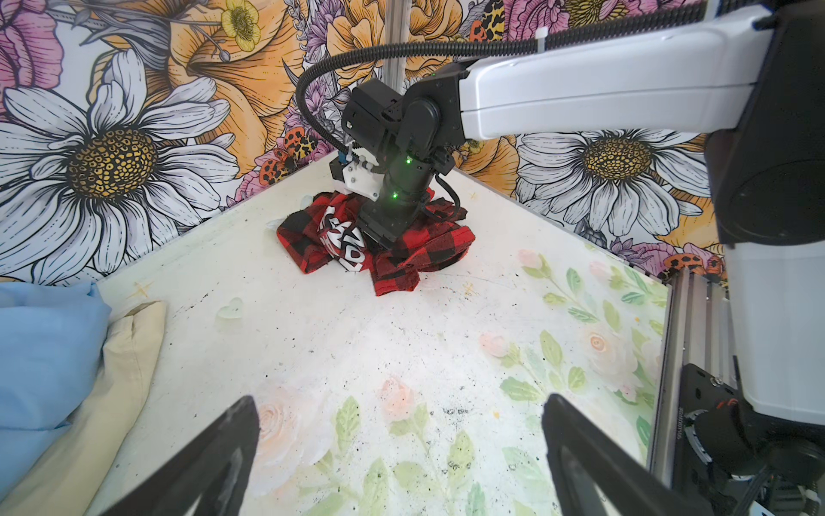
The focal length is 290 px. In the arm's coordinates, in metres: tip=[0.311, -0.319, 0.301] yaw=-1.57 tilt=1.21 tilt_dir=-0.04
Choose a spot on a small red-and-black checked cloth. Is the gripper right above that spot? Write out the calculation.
Small red-and-black checked cloth: pixel (402, 264)
Spot straight below the gripper: (376, 496)
Error right in the image: about 0.025 m
Error up in the image: about 0.255 m
Image right, in the arm's axes = (cos(yaw), sin(yaw)) = (cos(-1.57), sin(-1.57)) = (0.001, -1.000)
Image up, in the arm's axes = (-sin(yaw), cos(yaw)) = (1.000, 0.001)
Move = error right * image right + error up * image up = 0.025 * (0.001, -1.000) + 0.255 * (1.000, 0.001) = (0.255, -0.025) m
New position = tip + move = (0.311, -0.319) + (0.255, -0.025) = (0.566, -0.344) m
Distance to move = sqrt(0.255^2 + (-0.025)^2) = 0.256 m
Lined up (within 0.02 m)? 0.256 >= 0.02, so no
